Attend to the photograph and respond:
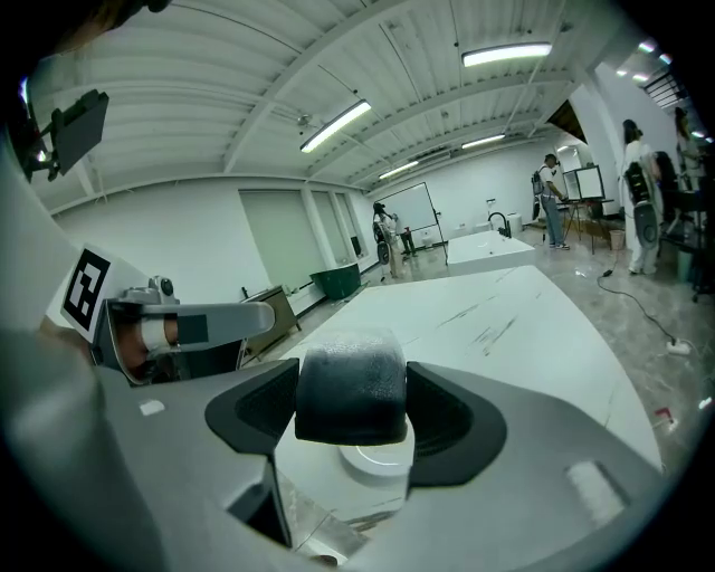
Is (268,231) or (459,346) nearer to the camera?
(459,346)

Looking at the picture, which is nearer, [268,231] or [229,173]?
[229,173]

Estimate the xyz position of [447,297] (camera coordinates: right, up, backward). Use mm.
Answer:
(278, -52, -470)

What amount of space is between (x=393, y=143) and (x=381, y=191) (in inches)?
74.90

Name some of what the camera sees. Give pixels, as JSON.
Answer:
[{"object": "plate", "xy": [374, 460]}]

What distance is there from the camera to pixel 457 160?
382.0 centimetres

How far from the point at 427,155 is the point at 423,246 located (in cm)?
264.9

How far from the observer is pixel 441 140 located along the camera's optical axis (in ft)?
10.101

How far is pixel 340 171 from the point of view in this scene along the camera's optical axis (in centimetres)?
395.2

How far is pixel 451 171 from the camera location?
13.239 ft

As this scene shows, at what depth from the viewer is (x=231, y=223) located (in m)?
2.225

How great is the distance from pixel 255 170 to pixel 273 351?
301.8 cm

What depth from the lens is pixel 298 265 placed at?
3.428 metres

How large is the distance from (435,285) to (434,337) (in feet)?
0.970

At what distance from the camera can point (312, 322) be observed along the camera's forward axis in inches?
107.45

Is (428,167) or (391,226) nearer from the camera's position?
(391,226)

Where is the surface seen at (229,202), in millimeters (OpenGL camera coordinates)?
(-2002, 1245, -2196)

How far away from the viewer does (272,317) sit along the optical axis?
130 mm
